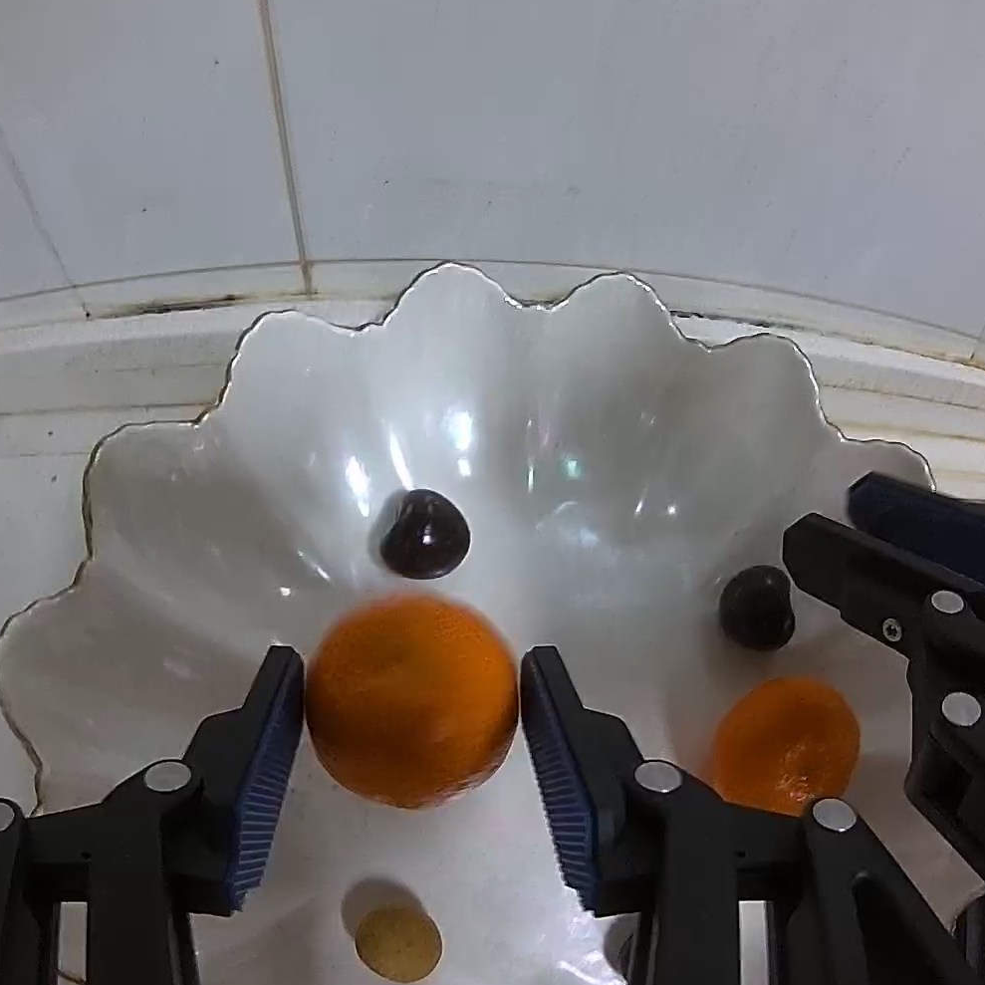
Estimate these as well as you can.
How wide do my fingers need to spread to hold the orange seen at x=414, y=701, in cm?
4.0 centimeters
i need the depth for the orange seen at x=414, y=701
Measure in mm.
102 millimeters
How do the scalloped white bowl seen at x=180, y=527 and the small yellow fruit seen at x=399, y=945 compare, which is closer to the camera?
The small yellow fruit
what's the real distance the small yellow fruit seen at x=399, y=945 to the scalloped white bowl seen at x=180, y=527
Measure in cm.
13.1 centimeters
